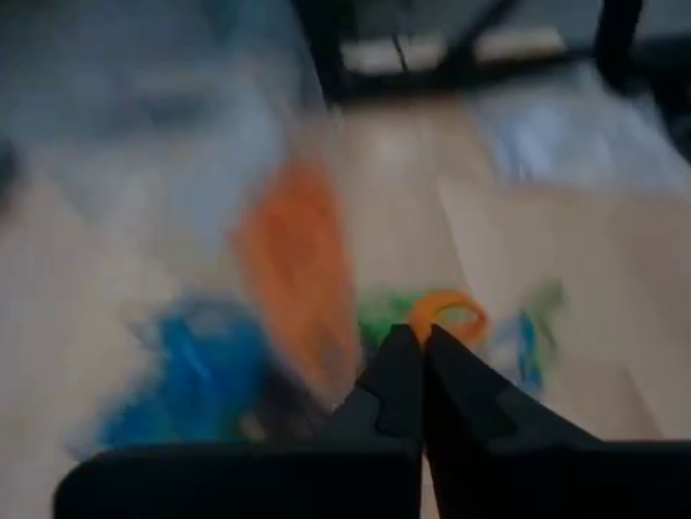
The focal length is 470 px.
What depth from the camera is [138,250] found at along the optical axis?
442mm

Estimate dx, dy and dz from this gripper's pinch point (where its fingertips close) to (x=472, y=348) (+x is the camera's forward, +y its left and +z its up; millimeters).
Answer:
(206, -69, -41)

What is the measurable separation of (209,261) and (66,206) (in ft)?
0.668

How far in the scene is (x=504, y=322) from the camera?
0.327 m

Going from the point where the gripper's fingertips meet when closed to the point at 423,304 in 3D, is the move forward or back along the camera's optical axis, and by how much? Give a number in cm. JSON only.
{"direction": "forward", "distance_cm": 23.9}

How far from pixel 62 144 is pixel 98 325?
1.118 ft

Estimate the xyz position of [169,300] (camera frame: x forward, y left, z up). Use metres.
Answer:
(0.388, 0.142, -0.033)

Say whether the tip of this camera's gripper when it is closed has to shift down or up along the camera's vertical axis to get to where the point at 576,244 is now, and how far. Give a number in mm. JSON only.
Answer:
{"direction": "up", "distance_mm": 33}

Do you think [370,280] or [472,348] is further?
[370,280]

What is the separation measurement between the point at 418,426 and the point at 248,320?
286 mm

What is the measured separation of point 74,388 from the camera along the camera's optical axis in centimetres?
33.8

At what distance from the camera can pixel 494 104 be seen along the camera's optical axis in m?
0.543

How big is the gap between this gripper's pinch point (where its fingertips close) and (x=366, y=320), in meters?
0.235

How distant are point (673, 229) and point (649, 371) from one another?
15.0cm

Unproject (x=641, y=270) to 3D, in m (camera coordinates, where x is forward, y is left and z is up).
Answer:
(0.342, -0.229, -0.008)

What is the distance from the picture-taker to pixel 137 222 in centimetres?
47.3

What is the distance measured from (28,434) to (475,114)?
19.98 inches

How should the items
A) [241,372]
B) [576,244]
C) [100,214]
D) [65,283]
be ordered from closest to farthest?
[241,372] < [576,244] < [65,283] < [100,214]

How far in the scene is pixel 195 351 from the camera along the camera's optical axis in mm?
318

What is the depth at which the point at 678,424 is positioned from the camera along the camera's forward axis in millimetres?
257

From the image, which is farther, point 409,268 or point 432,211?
point 432,211

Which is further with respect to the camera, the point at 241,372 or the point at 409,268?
the point at 409,268

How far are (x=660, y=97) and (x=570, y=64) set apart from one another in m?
0.127

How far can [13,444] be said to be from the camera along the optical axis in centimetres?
31.2

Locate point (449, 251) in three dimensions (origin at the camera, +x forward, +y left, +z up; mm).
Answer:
(385, -88, 7)

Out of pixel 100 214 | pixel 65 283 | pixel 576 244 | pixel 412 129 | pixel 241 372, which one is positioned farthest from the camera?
pixel 412 129

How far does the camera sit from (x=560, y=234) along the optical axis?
381mm
